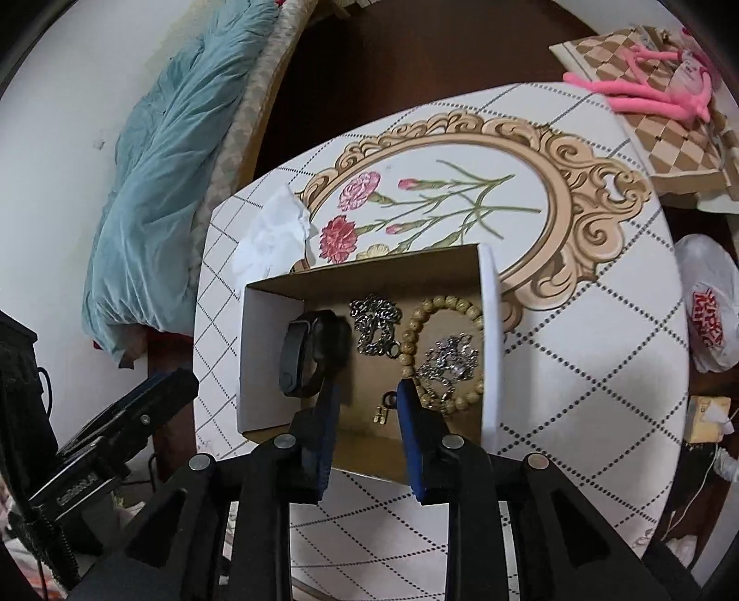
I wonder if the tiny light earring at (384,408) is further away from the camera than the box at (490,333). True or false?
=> True
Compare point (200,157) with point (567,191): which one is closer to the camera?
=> It's point (567,191).
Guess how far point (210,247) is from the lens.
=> Estimated at 39.0 centimetres.
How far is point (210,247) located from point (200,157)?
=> I get 19.7 centimetres.
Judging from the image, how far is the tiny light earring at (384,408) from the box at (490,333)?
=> roughly 12.0 centimetres
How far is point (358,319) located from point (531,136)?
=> It comes to 21.1 centimetres.
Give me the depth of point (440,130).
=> Estimated at 21.3 centimetres.
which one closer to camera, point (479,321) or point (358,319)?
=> Point (479,321) is closer to the camera.
